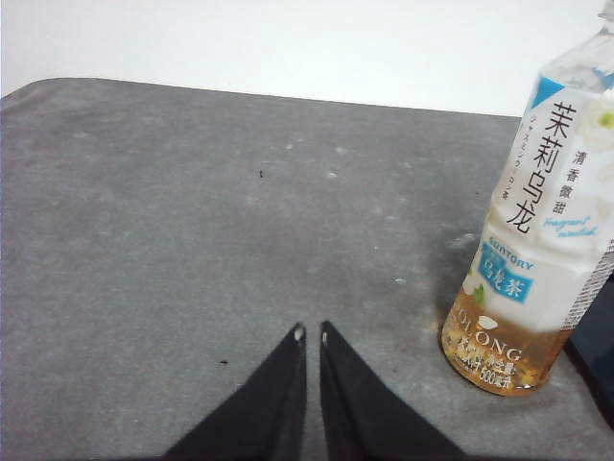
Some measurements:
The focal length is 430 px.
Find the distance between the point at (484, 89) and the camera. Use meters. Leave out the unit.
0.691
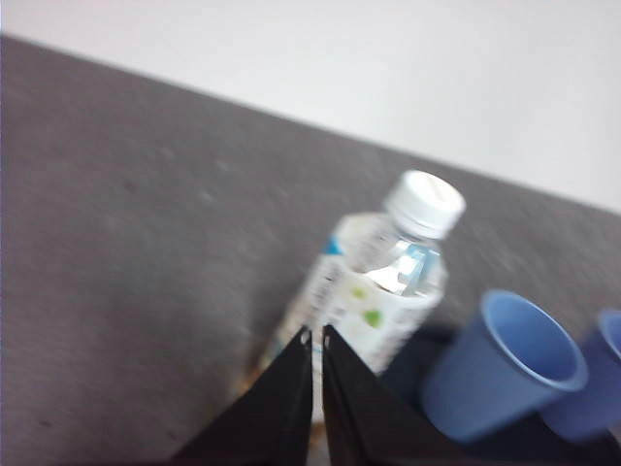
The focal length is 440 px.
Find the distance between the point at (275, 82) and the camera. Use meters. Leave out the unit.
0.671
